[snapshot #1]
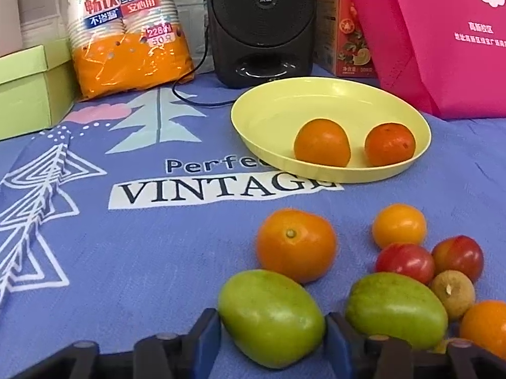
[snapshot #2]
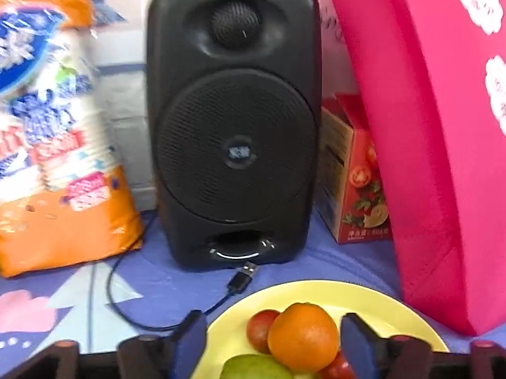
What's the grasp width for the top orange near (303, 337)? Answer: 44 mm
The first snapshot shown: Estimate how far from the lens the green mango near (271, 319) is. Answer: 136 mm
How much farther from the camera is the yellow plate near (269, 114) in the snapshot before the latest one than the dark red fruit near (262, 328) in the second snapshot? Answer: 121 mm
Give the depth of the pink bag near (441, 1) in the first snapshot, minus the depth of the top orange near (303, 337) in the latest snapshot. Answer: 142 mm
